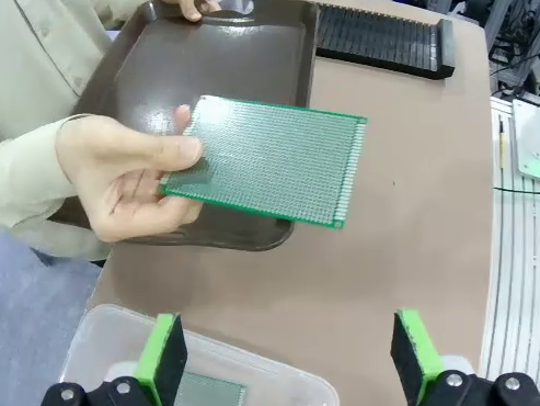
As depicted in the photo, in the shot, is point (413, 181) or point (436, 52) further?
point (436, 52)

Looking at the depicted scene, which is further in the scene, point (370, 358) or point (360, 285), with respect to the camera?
point (360, 285)

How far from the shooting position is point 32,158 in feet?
0.97

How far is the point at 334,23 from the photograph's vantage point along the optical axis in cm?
83.4

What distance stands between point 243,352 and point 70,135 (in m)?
0.30

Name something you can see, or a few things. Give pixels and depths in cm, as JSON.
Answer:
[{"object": "dark brown tray", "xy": [233, 51], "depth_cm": 55.1}]

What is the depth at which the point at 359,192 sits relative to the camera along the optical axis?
0.64 meters

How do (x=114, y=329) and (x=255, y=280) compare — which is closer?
(x=114, y=329)

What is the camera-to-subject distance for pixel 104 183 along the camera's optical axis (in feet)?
0.94

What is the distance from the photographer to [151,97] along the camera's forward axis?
1.703ft

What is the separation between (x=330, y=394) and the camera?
1.325 ft

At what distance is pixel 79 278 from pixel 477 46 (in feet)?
5.37

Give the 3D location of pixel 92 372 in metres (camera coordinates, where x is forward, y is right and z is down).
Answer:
(0.472, -0.246, 0.232)

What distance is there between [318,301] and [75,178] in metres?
0.38

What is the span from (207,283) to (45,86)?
0.37 m

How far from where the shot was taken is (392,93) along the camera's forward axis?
750 mm

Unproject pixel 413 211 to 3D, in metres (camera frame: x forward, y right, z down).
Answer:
(0.621, 0.236, 0.014)

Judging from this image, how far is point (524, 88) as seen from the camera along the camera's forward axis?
73.61 inches
